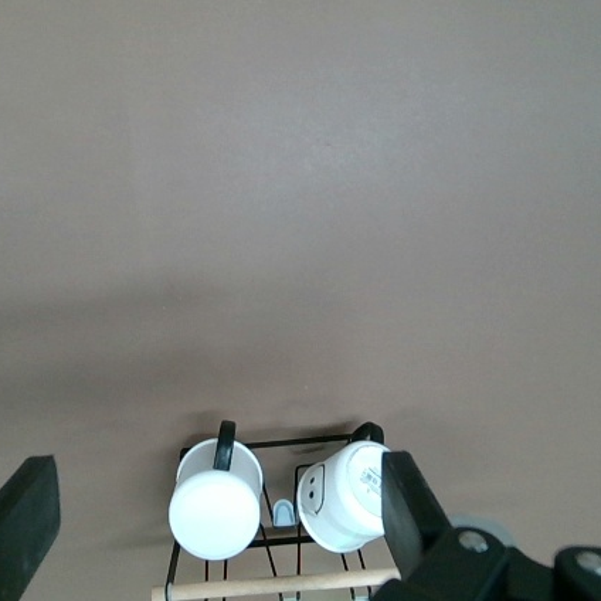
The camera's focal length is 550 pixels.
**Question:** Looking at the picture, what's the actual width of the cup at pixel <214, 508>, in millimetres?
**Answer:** 83 mm

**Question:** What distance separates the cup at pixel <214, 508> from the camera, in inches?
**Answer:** 20.6 in

